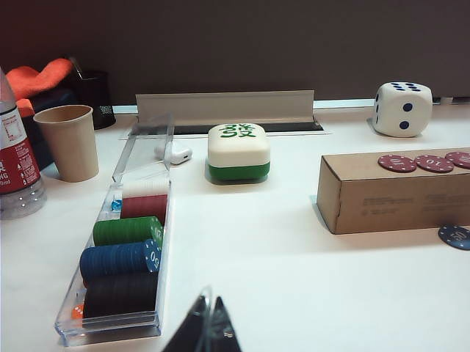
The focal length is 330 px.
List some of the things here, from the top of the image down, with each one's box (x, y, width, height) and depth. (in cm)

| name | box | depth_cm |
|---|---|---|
| orange cloth | [6, 58, 67, 59] | 57.7 |
| plastic bottle | [0, 67, 46, 152] | 39.6 |
| black mesh pen holder | [73, 70, 42, 60] | 64.4 |
| large white die | [372, 82, 61, 55] | 58.1 |
| brown paper cup | [33, 105, 66, 77] | 44.3 |
| white earbud | [154, 141, 38, 24] | 52.3 |
| brown cardboard box | [317, 148, 153, 86] | 34.6 |
| poker chip | [415, 155, 39, 18] | 36.1 |
| poker chip | [377, 155, 39, 17] | 36.4 |
| poker chip | [71, 304, 13, 15] | 26.7 |

